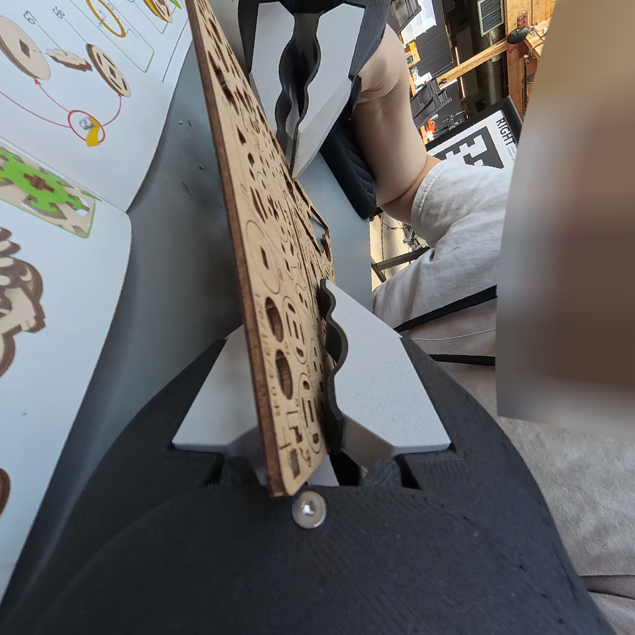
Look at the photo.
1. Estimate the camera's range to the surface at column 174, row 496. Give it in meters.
0.057m
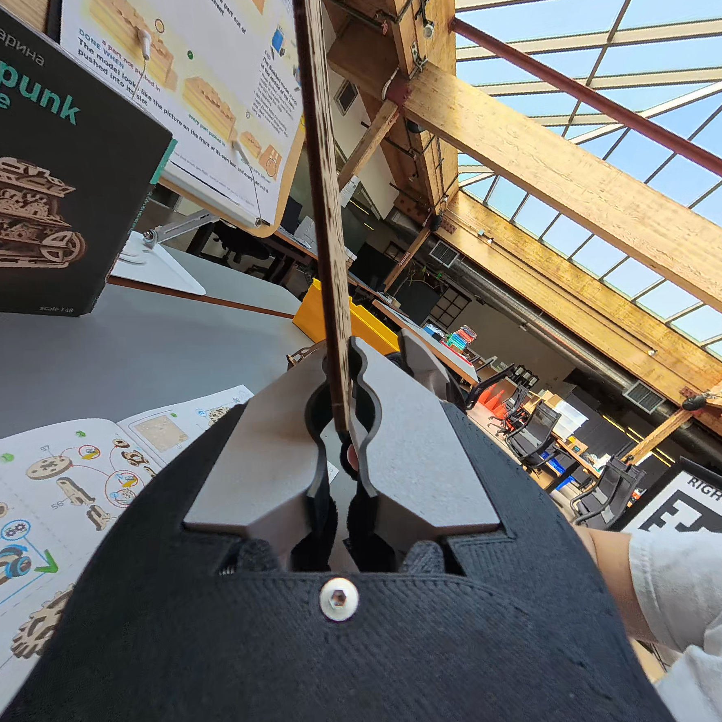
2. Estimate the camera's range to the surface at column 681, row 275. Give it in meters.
3.539m
